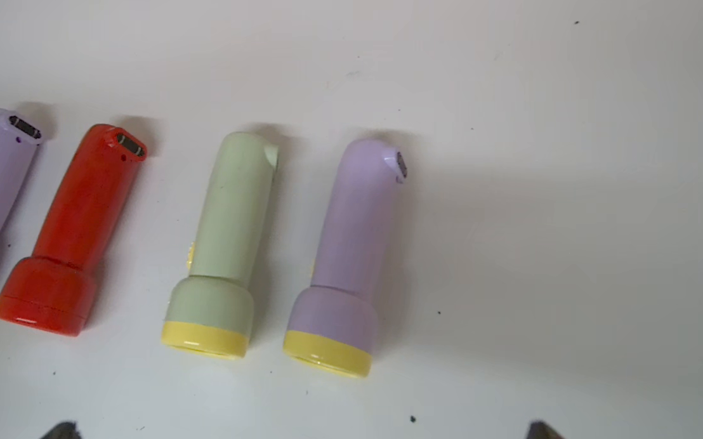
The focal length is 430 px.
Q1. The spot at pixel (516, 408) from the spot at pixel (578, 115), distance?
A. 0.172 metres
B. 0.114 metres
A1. A.

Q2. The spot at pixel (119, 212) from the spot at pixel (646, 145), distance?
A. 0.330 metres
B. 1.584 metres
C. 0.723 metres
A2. A.

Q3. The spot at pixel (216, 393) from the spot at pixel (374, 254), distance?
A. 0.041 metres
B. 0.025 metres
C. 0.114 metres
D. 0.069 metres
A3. C.

